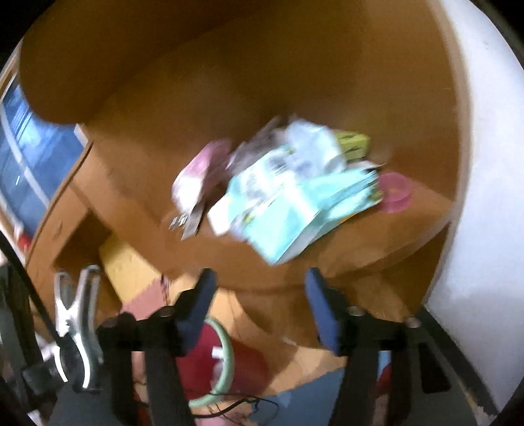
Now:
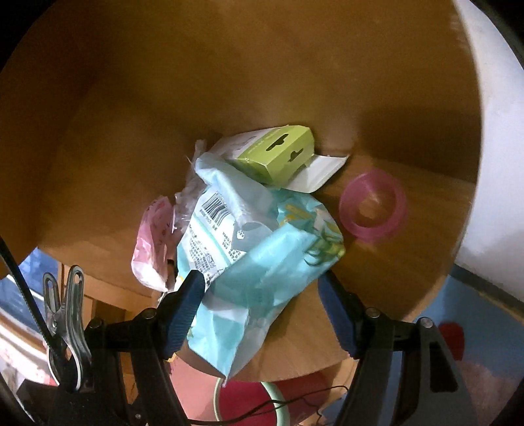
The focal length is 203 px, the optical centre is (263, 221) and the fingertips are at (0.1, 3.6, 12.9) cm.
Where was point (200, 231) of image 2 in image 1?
[260, 173]
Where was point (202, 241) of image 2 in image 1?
[259, 180]
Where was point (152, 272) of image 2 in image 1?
[196, 187]
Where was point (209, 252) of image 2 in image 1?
[262, 189]
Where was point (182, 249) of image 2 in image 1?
[237, 180]
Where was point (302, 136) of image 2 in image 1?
[364, 140]
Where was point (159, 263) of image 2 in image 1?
[204, 184]
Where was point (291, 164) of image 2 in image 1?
[348, 154]
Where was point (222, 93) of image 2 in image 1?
[322, 93]
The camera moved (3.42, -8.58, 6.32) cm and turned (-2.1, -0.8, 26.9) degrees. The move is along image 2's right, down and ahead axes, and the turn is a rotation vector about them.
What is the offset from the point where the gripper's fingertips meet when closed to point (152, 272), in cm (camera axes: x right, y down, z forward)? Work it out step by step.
Match in image 1: (196, 187)
Lens distortion: too large to triangulate
Depth by eye ≈ 26.3 cm
Right of the camera ≈ -16.6 cm
Down from the camera ≈ 7.6 cm
Offset = (right, down, depth) - fingertips = (-16.6, 7.6, 26.3) - (0.1, 3.6, 12.9) = (-16.7, 4.0, 13.4) cm
Between the fingers? no
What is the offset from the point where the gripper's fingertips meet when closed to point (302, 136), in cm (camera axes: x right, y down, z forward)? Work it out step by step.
Match in image 1: (364, 140)
Lens distortion: too large to triangulate
Depth by eye ≈ 14.8 cm
Right of the camera ≈ 3.1 cm
Down from the camera ≈ -6.7 cm
Offset = (right, down, depth) - fingertips = (3.1, -6.7, 14.8) - (0.1, 3.6, 12.9) = (3.0, -10.3, 1.9) cm
Between the fingers? no
